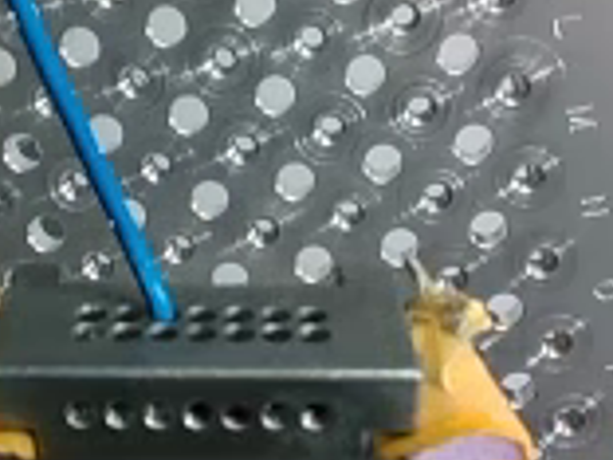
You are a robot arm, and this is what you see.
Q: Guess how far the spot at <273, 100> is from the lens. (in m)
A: 0.265 m.
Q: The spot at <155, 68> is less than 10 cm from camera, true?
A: No.
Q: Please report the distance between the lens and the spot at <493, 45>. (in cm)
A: 26.2 cm.
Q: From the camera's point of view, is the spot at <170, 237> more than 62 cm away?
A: No.
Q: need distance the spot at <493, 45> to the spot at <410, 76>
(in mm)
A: 18 mm.
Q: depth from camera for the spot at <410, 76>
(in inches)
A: 10.4 in.
